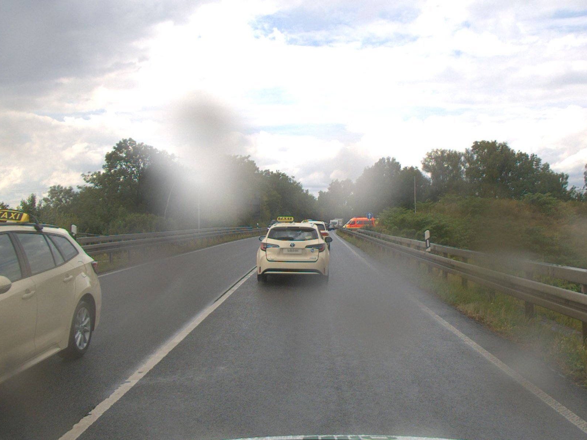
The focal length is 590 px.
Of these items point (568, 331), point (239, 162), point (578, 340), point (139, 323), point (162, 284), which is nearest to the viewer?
point (578, 340)

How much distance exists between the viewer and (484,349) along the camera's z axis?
23.2ft

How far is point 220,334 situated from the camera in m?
7.97

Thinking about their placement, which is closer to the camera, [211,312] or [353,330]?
[353,330]

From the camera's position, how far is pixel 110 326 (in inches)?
294

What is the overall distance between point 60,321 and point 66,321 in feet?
0.45

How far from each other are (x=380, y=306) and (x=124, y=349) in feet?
16.8

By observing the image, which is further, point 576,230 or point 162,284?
point 576,230

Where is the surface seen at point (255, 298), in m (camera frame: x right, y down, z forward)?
(-0.74, 1.45, 11.47)

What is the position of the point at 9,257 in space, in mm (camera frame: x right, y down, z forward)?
(-2457, 312, 5241)

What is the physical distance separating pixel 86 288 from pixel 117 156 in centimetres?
7449

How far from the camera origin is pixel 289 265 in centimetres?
1346

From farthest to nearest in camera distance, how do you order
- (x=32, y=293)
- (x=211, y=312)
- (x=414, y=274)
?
(x=414, y=274) > (x=211, y=312) > (x=32, y=293)

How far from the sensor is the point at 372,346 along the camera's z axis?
7.32 m

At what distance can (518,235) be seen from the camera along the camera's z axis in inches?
1744

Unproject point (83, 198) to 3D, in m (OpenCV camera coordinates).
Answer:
(-26.77, -2.65, 76.86)

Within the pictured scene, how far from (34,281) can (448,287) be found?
8713 mm

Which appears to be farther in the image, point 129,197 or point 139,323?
point 129,197

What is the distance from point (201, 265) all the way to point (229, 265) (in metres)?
0.96

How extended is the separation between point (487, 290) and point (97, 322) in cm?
804

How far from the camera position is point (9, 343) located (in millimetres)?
4975

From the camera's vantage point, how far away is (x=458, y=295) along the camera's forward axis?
1170 centimetres

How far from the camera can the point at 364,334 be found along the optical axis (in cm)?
802
